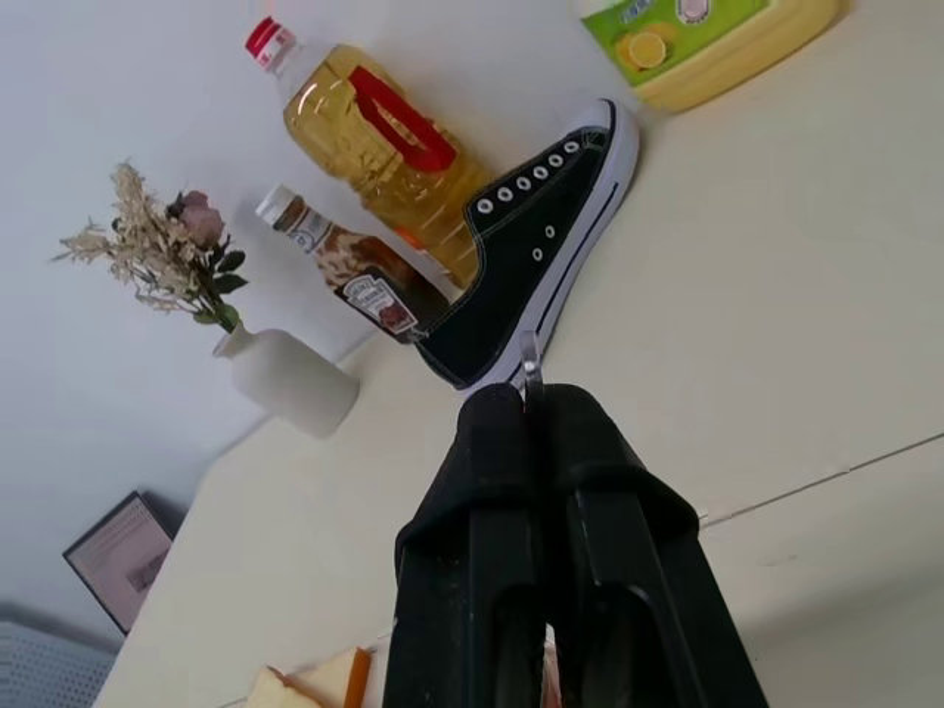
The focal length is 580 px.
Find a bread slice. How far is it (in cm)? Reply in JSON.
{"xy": [335, 685], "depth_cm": 33.6}
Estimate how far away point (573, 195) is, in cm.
42.8
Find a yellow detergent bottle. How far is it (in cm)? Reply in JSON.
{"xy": [683, 52], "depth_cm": 40.5}
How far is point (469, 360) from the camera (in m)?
0.390
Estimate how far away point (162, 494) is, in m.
0.990
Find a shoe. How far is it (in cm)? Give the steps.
Pixel: (539, 220)
Edges: (467, 209), (579, 268)
Size in pixels = √((579 - 467)² + (268 - 209)²) = 127 px
Real size ≈ 9.4 cm
Distance = focal length · real size / size in pixels = 580 · 9.4 / 127 = 42.9 cm
